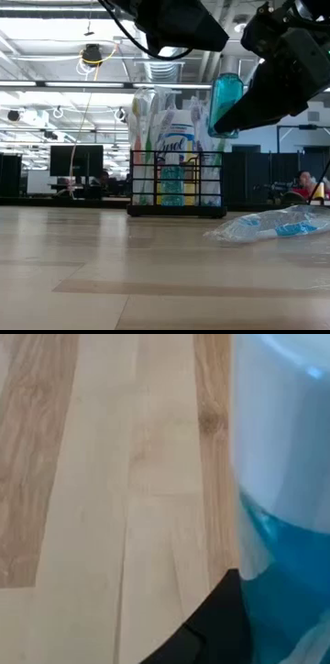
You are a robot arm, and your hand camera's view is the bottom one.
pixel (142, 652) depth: 20.8 centimeters
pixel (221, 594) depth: 8.8 centimeters
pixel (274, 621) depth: 7.1 centimeters
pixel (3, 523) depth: 25.9 centimeters
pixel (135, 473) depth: 27.6 centimeters
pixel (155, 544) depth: 24.3 centimeters
